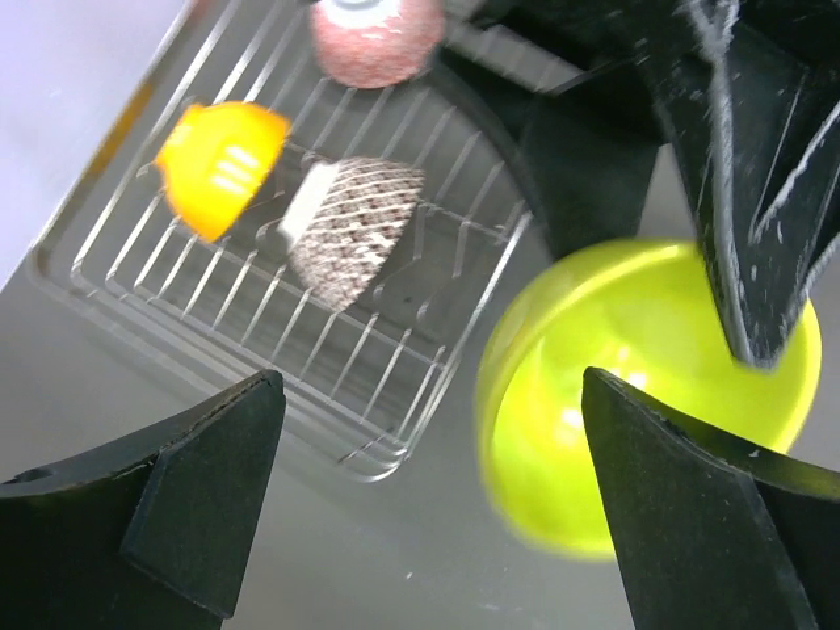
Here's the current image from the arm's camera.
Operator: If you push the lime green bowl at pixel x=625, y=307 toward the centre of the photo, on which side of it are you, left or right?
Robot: right
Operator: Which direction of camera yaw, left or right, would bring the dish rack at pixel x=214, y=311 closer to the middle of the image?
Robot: left
